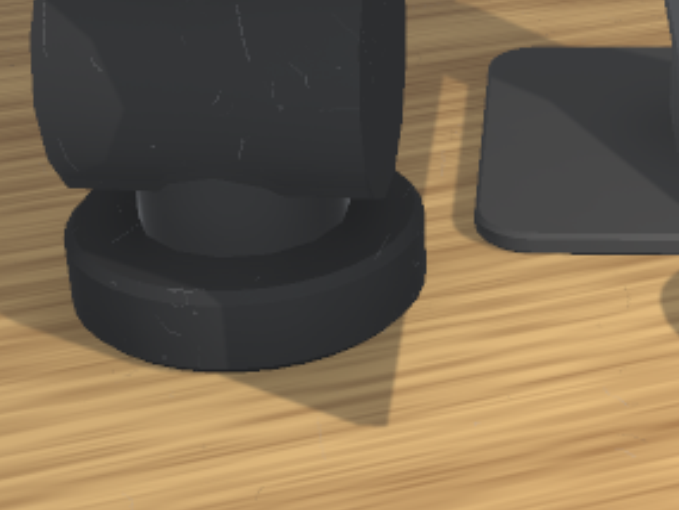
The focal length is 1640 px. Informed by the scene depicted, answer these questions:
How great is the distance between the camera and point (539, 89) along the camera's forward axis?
81.6cm

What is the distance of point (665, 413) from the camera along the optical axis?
1.888 ft

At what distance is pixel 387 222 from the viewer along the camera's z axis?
640 millimetres

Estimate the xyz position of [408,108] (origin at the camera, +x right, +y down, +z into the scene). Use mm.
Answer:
(35, -74, 828)

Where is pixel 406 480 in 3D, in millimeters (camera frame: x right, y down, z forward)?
(22, 75, 550)

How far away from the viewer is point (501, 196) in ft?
2.33

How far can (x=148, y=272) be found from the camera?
614 mm

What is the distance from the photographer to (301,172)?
1.945ft

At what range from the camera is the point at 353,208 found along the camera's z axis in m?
0.65

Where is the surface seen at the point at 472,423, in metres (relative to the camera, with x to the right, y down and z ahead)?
(0.047, 0.059, 0.577)

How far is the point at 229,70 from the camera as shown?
57.4 cm

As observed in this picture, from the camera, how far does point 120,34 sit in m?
0.58
